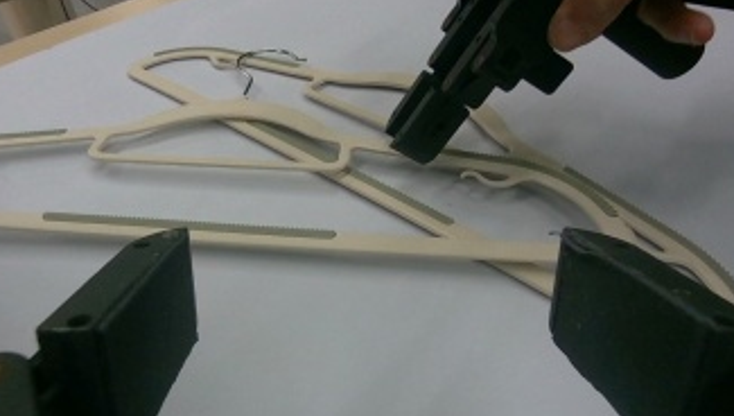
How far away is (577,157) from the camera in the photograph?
301 millimetres

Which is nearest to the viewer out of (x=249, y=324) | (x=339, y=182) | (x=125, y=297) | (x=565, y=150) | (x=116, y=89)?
(x=125, y=297)

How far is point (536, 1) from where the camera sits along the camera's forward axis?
0.688 ft

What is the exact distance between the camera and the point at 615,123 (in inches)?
12.97

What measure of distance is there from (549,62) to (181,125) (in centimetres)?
22.2

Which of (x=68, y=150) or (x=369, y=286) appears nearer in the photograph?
(x=369, y=286)

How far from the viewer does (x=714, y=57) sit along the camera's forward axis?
15.87 inches

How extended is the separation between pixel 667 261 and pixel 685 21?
111 mm

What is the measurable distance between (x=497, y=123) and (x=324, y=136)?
4.32 inches

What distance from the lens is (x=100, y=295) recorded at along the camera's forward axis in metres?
0.071

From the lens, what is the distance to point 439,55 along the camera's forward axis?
26.8cm

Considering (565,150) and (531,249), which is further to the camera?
(565,150)

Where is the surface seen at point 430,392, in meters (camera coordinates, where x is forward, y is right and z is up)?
(0.188, 0.024, -0.071)

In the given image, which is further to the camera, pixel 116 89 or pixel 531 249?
pixel 116 89

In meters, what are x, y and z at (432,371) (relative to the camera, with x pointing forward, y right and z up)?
(0.194, 0.026, -0.065)

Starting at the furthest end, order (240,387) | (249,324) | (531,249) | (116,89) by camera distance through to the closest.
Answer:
(116,89)
(531,249)
(249,324)
(240,387)

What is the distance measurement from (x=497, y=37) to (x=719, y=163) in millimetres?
180

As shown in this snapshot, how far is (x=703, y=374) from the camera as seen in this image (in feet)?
0.225

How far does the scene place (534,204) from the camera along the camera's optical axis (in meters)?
0.269

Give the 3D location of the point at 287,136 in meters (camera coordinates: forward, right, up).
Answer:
(0.305, -0.050, 0.044)

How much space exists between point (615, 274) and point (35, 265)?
0.248m

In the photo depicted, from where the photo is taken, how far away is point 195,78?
0.360m

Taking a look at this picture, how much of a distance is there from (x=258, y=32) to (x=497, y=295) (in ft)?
1.025
